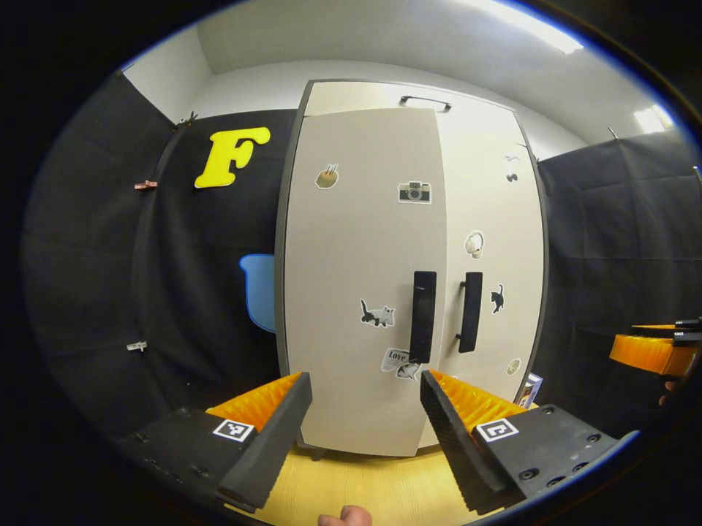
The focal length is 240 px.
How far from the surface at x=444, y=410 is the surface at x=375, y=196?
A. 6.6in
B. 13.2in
B
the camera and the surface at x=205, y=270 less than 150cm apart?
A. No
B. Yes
B
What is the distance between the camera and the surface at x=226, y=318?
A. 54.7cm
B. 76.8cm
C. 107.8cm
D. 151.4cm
B
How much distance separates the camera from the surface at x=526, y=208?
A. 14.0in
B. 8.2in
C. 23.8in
A
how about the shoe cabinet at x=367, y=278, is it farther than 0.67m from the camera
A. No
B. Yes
A
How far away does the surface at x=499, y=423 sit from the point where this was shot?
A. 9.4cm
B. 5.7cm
B
